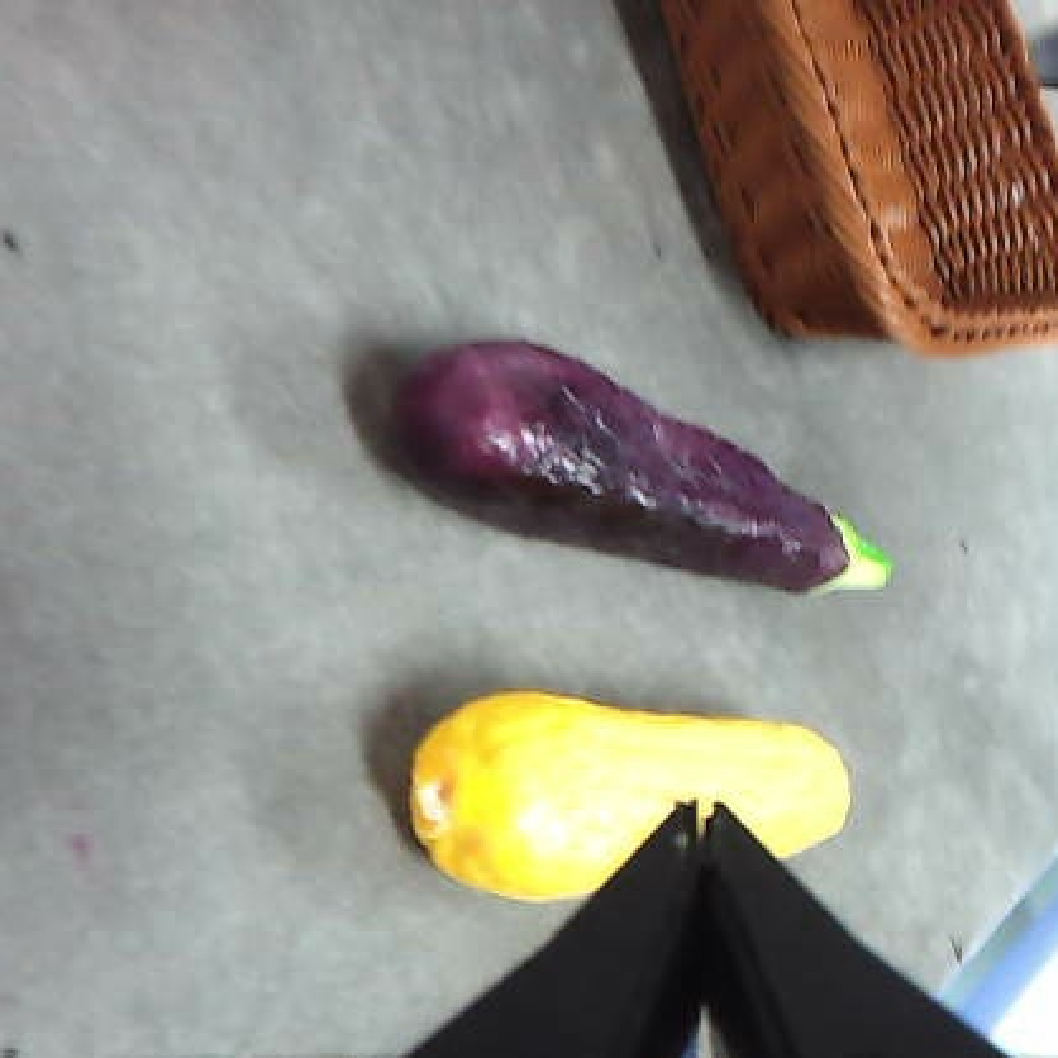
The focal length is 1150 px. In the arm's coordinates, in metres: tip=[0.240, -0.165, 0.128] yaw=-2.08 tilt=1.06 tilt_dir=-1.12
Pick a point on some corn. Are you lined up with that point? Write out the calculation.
Corn: pixel (634, 793)
Spot straight below the gripper: (231, 957)
Offset right in the picture ~ 0.066 m
Offset up in the picture ~ 0.036 m
Picture right, in the arm's axes = (cos(yaw), sin(yaw)) = (cos(-2.08), sin(-2.08)) = (-0.487, -0.873)
Picture up, in the arm's axes = (-sin(yaw), cos(yaw)) = (0.873, -0.487)
Move = offset right * picture right + offset up * picture up = 0.066 * (-0.487, -0.873) + 0.036 * (0.873, -0.487) = (-0.001, -0.075) m
Target = tip + move = (0.240, -0.165) + (-0.001, -0.075) = (0.239, -0.240) m
Length of the move = sqrt((-0.001)**2 + (-0.075)**2) = 0.075 m
Lined up (within 0.02 m)? 0.075 >= 0.02, so no
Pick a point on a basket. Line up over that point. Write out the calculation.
Basket: pixel (897, 165)
Spot straight below the gripper: (231, 957)
Offset right in the picture ~ 0.216 m
Offset up in the picture ~ 0.336 m
Picture right, in the arm's axes = (cos(yaw), sin(yaw)) = (cos(-2.08), sin(-2.08)) = (-0.487, -0.873)
Picture up, in the arm's axes = (-sin(yaw), cos(yaw)) = (0.873, -0.487)
Move = offset right * picture right + offset up * picture up = 0.216 * (-0.487, -0.873) + 0.336 * (0.873, -0.487) = (0.188, -0.352) m
Target = tip + move = (0.240, -0.165) + (0.188, -0.352) = (0.428, -0.517) m
Length of the move = sqrt(0.188**2 + (-0.352)**2) = 0.399 m
Lined up before the move (within 0.02 m)? 0.399 >= 0.02, so no
